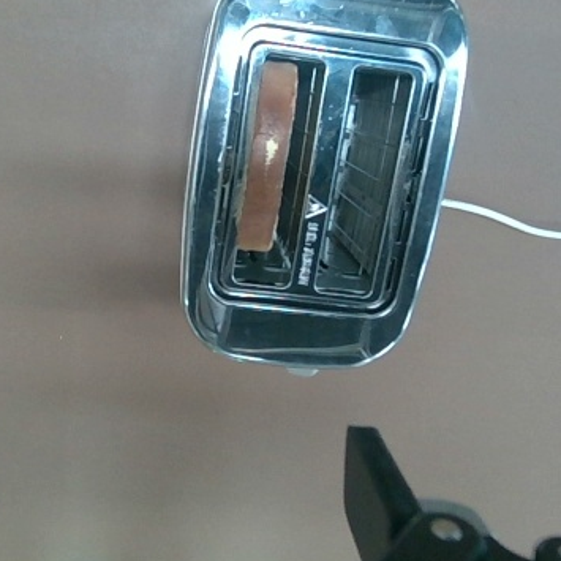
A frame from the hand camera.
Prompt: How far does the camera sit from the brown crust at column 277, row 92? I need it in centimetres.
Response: 31.3

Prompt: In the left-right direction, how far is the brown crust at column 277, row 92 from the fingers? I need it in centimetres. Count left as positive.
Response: -4.5

